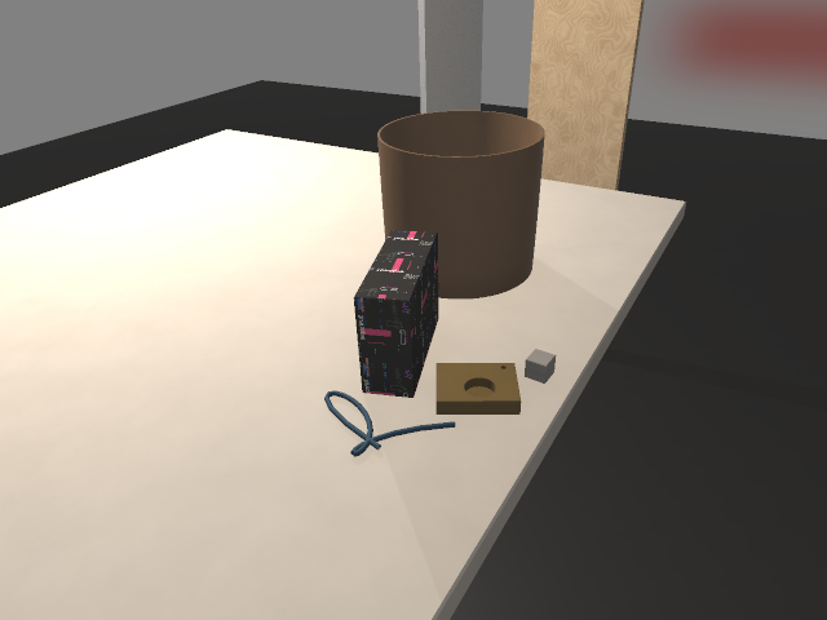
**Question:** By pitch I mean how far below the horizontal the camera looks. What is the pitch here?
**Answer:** about 31 deg

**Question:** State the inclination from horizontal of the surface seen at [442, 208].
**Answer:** about 89 deg

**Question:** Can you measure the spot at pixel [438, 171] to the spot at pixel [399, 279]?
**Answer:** about 16.5 centimeters

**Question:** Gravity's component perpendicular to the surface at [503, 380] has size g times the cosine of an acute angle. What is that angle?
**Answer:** about 0 deg

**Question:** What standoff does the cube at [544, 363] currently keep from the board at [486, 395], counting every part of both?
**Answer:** about 1.0 centimeters

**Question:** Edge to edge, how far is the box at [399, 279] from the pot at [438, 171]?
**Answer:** about 4.5 centimeters

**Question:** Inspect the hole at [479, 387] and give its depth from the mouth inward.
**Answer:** about 1.1 centimeters

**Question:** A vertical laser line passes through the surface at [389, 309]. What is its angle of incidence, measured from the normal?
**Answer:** about 90 deg

